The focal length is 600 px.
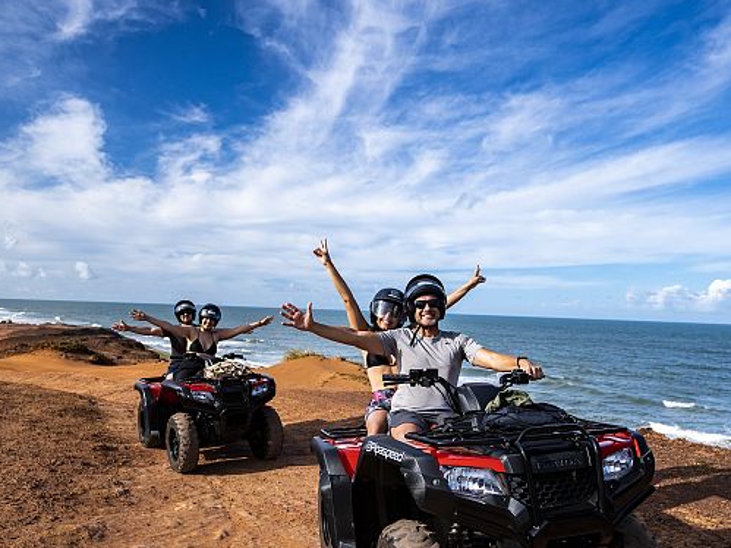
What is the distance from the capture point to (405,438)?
3265 mm

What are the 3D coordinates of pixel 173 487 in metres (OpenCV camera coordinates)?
(-2.17, 2.42, 6.67)

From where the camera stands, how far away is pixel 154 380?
8.55m

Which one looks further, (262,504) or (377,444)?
(262,504)

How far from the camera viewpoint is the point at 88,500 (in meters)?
6.01

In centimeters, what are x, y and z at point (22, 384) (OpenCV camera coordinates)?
(-783, 257, 1373)

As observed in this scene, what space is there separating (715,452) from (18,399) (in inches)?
473

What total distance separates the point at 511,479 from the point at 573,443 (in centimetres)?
35

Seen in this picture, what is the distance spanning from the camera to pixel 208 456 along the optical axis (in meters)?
8.31

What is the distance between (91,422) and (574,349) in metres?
58.1

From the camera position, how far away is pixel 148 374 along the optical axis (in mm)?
16906

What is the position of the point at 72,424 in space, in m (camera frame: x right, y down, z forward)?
(-4.68, 2.42, 9.54)

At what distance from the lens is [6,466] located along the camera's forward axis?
7030 mm

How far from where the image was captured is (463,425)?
3231mm

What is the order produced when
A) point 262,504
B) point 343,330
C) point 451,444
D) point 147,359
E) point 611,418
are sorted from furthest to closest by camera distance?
point 147,359
point 611,418
point 262,504
point 343,330
point 451,444

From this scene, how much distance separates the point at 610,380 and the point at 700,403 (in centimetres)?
804

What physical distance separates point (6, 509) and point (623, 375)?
116 feet

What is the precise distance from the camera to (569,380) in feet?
104

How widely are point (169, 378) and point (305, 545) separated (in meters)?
3.85

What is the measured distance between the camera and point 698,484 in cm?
712

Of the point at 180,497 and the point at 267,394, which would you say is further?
the point at 267,394

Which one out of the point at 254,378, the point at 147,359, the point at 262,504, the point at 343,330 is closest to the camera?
the point at 343,330
